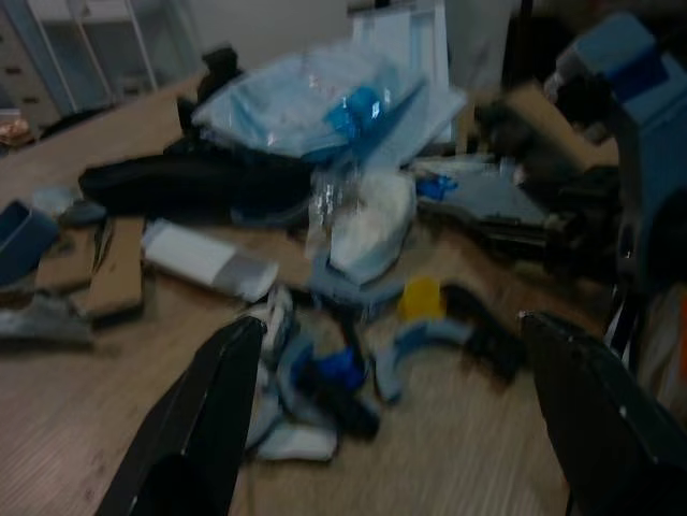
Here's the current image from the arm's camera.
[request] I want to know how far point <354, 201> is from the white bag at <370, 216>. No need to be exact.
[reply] 2 cm.
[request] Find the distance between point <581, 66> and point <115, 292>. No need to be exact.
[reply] 31 cm.
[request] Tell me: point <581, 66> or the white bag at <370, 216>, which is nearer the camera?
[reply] Point <581, 66>.
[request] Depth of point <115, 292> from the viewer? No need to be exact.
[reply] 31 cm.
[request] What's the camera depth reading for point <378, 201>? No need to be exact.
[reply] 32 cm.
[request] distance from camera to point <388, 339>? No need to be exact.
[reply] 26 cm.
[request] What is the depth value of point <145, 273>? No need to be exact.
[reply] 34 cm.
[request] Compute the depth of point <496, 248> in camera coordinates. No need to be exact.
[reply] 30 cm.
